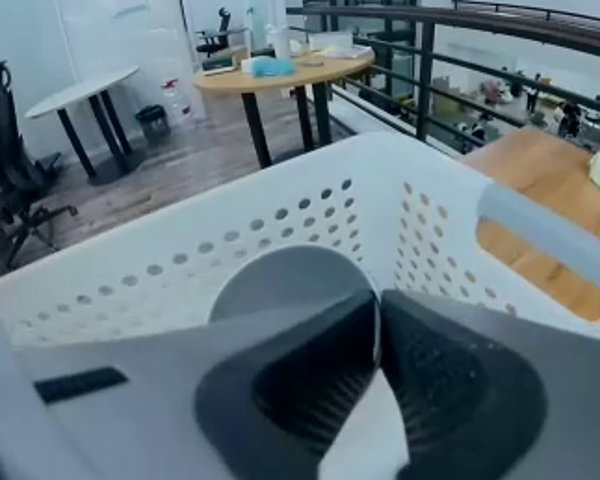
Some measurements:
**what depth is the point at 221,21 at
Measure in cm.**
398.9

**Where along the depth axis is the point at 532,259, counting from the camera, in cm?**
29.5

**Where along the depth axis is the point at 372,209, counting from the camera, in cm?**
20.2

